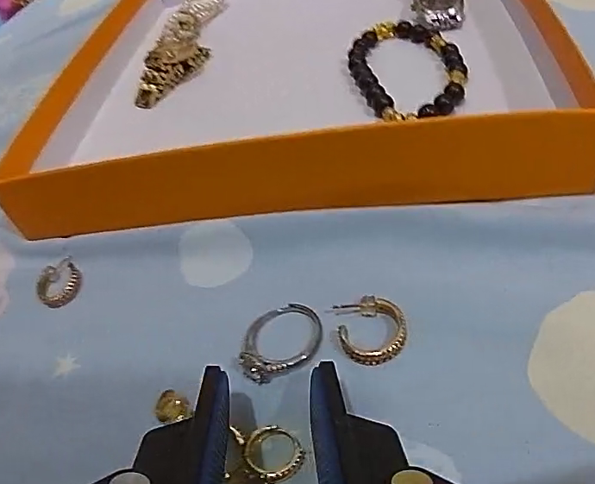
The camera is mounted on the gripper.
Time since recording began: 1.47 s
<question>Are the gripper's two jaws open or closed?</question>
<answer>Open</answer>
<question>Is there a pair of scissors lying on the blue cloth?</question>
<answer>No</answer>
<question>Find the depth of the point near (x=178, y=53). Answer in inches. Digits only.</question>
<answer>9.5</answer>
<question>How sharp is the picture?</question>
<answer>The picture is a little soft and grainy, but the main objects can still be made out.</answer>
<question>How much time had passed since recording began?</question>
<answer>1.47 seconds had passed since recording began.</answer>
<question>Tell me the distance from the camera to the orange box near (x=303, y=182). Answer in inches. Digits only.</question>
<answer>6.2</answer>
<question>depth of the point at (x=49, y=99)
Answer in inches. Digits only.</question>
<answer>8.3</answer>
